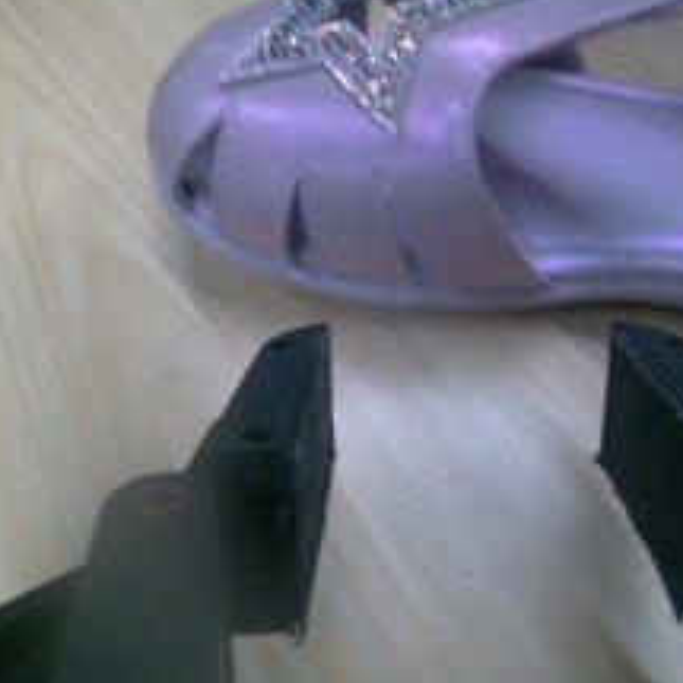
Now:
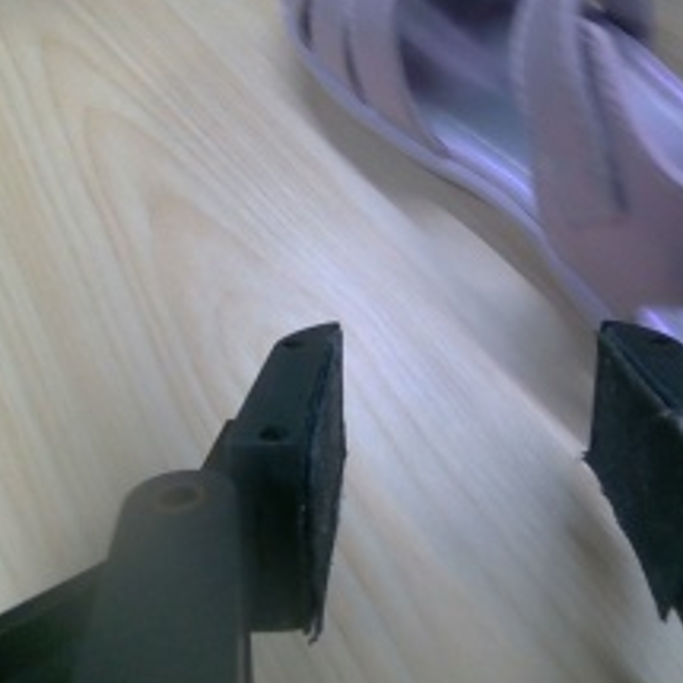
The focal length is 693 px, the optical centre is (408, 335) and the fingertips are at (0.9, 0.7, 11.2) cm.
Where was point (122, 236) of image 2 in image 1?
[53, 298]
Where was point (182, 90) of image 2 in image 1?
[131, 127]
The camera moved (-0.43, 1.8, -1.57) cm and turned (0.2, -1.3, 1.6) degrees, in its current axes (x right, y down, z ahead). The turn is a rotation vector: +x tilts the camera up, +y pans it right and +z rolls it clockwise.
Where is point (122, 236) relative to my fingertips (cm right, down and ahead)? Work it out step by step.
In image 1: (53, 298)
Lens distortion: small
Without the rotation = (53, 298) rotated by (-0.2, 1.3, -1.6) degrees = (72, 310)
Disparity in y = 310 - 236 = 74 px
Pixels from centre = 310 - 335 = -25 px
Depth = (focal length · move down - pixels from centre · move ahead) / disparity = (693 · 1.8 - (-25) · (-1.57)) / 74 = (1247.4 - 39.25) / 74 = 1208.15 / 74 = 16.3 cm
Right of the camera = (x - centre x) · depth / focal length = (122 - 408) · 16.3 / 693 = -6.7 cm
Down from the camera = (y - centre y) · depth / focal length = (236 - 335) · 16.3 / 693 = -2.3 cm
From the fingertips = (right, down, depth) - fingertips = (-6.7, -2.3, 16.3) - (0.9, 0.7, 11.2) = (-7.6, -3.0, 5.1) cm
Would closing now pinch that exact spot? no
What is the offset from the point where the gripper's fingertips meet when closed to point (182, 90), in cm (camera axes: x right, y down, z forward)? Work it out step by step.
In image 1: (131, 127)
Lens distortion: small
Without the rotation = (131, 127) rotated by (-0.2, 1.3, -1.6) degrees = (144, 139)
Disparity in y = 139 - 90 = 49 px
Pixels from centre = 139 - 335 = -196 px
Depth = (focal length · move down - pixels from centre · move ahead) / disparity = (693 · 1.8 - (-196) · (-1.57)) / 49 = (1247.4 - 307.72) / 49 = 939.68 / 49 = 19.2 cm
Right of the camera = (x - centre x) · depth / focal length = (182 - 408) · 19.2 / 693 = -6.3 cm
Down from the camera = (y - centre y) · depth / focal length = (90 - 335) · 19.2 / 693 = -6.8 cm
From the fingertips = (right, down, depth) - fingertips = (-6.3, -6.8, 19.2) - (0.9, 0.7, 11.2) = (-7.2, -7.5, 8.0) cm
Would closing now pinch that exact spot? no
